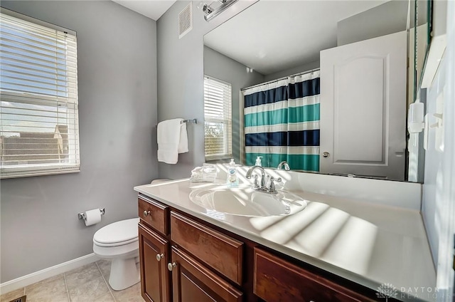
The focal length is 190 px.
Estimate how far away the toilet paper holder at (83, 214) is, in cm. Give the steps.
Edges: (78, 216), (105, 210)
Physical size ≈ 25.4 cm
Size in the image = sqrt((105 - 78)^2 + (216 - 210)^2) = 28 px
Depth = focal length * physical size / size in the image = 190 * 25.4 / 28 = 172.4 cm
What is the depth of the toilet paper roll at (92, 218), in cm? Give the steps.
Edges: (84, 217), (101, 217)
Physical size ≈ 16.0 cm
Size in the image = 101 - 84 = 17 px
Depth = focal length * physical size / size in the image = 190 * 16.0 / 17 = 178.8 cm
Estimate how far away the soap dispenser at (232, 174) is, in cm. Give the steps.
Edges: (233, 158), (232, 187)
Physical size ≈ 18.8 cm
Size in the image = sqrt((233 - 232)^2 + (187 - 158)^2) = 29 px
Depth = focal length * physical size / size in the image = 190 * 18.8 / 29 = 123.2 cm
